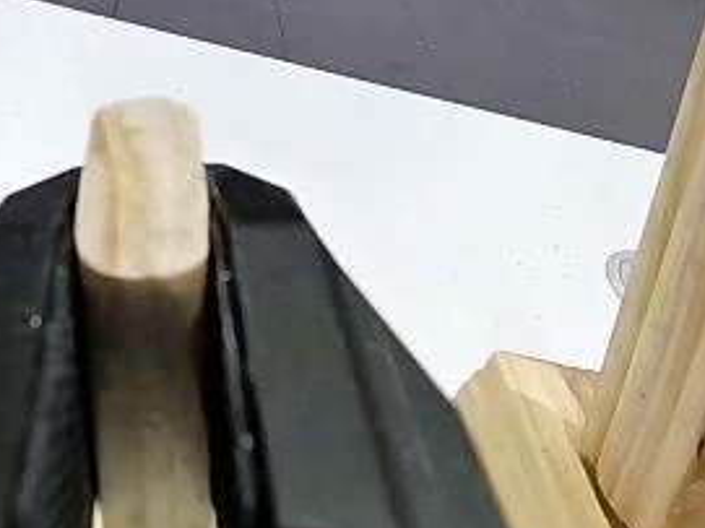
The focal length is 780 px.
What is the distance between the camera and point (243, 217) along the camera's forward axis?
0.253ft

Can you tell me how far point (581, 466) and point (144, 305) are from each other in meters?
0.194

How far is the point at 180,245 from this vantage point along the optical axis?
73 millimetres

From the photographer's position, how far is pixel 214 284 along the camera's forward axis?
73 mm

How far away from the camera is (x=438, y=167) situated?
1.387 feet

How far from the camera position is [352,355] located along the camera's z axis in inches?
2.57

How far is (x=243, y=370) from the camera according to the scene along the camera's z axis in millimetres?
63

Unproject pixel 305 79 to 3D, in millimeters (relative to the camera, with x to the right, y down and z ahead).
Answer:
(-27, -109, 457)

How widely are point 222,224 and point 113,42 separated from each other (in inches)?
14.74

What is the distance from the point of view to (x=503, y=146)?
0.471 m

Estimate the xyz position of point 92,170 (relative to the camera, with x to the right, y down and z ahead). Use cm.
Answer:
(-2.8, -1.0, 8.1)

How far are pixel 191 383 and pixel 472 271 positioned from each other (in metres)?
0.289

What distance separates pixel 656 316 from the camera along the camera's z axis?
0.204 m

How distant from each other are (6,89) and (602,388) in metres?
0.273

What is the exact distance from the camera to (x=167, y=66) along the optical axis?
1.343ft

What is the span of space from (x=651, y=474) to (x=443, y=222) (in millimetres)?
184

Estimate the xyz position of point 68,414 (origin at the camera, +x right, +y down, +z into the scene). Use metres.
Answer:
(-0.024, 0.013, 0.065)
